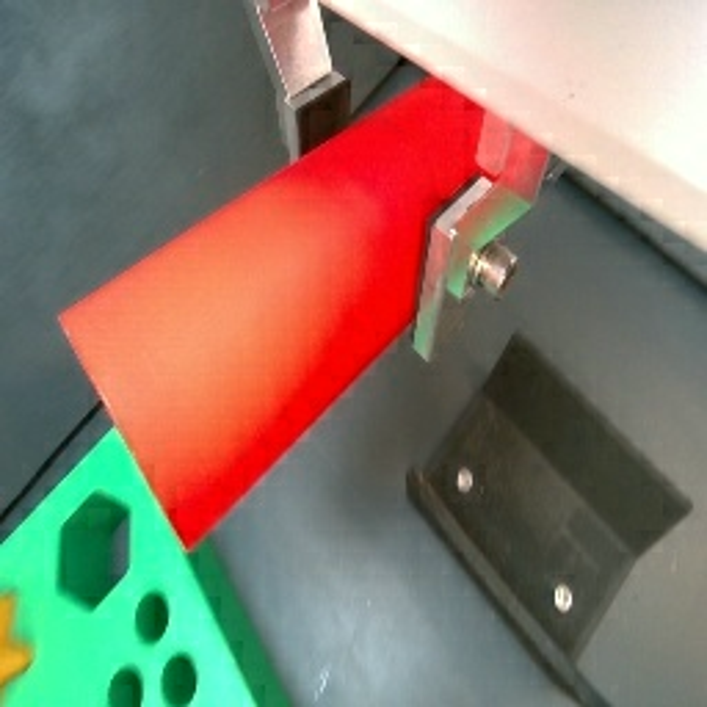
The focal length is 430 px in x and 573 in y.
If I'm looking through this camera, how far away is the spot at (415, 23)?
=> 7.8 centimetres
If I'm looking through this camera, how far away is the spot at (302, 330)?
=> 10.8 centimetres
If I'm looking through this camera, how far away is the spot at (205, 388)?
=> 9.5 centimetres
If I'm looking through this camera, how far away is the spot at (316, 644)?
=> 27.8 centimetres
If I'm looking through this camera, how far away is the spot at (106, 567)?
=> 30.7 centimetres
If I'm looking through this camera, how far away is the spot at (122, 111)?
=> 30.9 centimetres
